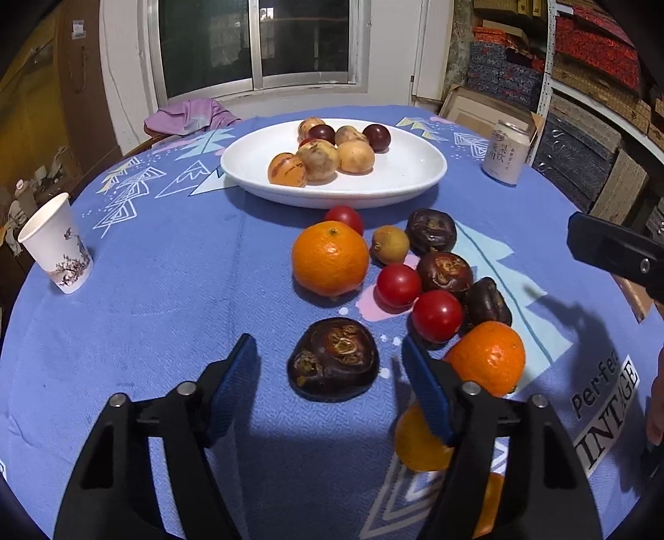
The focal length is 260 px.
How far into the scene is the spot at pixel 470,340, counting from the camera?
I'd say 10.2 centimetres.

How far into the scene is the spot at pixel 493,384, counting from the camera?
I'd say 8.9 centimetres.

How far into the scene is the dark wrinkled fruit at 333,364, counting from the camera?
I'd say 11.0 centimetres.

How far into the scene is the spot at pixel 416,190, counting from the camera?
I'd say 19.4 centimetres.

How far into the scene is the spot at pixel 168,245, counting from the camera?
I'd say 20.0 centimetres.

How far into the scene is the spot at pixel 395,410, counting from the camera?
I'd say 11.5 centimetres.

